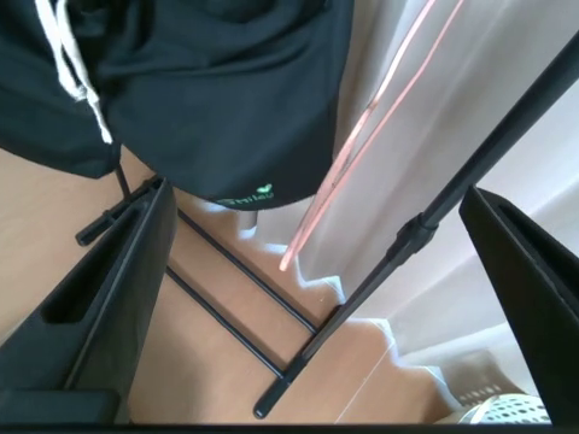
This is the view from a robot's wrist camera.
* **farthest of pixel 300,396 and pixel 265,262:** pixel 265,262
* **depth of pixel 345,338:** 1178mm
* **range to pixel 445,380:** 1104mm
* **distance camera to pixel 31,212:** 1223mm
